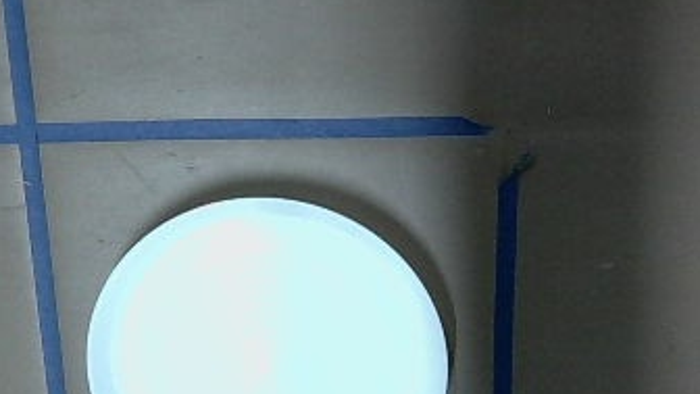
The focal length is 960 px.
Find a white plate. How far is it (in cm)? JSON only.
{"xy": [267, 345], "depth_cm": 49.6}
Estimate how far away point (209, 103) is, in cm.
46.8
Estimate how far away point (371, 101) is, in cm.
46.4
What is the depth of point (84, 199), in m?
0.484
